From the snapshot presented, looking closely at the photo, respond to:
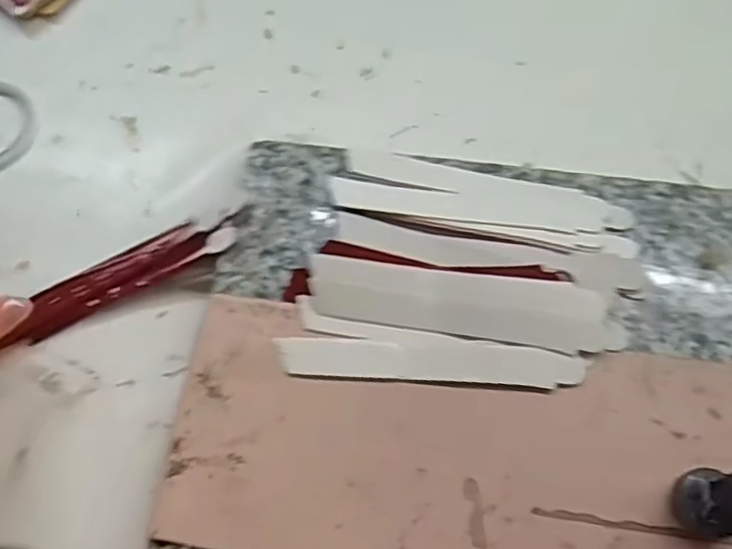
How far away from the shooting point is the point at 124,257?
0.430m

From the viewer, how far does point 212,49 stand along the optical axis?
0.535m

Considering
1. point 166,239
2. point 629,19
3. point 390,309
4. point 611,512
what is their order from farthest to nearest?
point 629,19, point 166,239, point 390,309, point 611,512

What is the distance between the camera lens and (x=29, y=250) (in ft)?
1.449

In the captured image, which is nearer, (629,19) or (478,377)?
(478,377)

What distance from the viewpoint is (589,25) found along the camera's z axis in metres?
0.547

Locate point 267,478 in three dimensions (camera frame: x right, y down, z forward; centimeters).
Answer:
(-5.5, 11.4, 35.1)

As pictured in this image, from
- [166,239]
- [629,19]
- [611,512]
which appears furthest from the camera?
[629,19]

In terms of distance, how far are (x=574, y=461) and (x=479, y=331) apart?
90 mm

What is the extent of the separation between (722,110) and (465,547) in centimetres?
39.0

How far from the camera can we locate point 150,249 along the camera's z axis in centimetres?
43.1

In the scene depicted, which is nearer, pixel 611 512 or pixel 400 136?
pixel 611 512

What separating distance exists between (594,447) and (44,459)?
0.324 meters

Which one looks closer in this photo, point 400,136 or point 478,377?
point 478,377

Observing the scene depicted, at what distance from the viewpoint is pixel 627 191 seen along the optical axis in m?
0.447

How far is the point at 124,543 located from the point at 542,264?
299 mm

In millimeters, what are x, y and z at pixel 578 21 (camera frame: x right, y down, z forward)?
(176, -210, 550)

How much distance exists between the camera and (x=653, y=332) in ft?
1.305

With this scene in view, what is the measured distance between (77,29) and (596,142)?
437 mm

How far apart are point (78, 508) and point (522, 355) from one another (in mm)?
275

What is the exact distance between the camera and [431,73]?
0.533 metres

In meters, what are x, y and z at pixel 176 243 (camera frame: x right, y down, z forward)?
(-0.128, -0.020, 0.428)

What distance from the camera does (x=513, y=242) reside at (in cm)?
40.9
